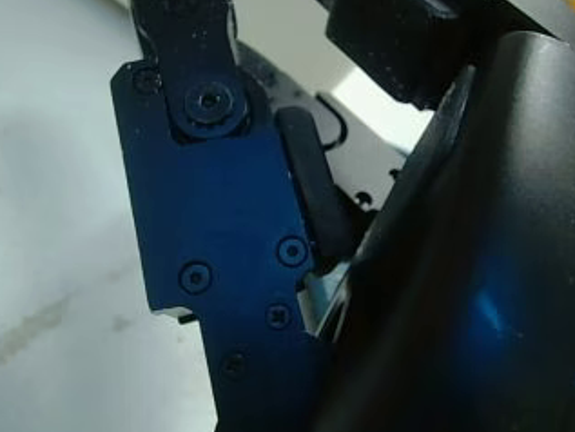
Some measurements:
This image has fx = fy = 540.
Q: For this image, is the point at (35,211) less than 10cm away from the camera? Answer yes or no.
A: No
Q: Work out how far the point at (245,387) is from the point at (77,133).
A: 16.3cm
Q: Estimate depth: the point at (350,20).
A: 9.4cm
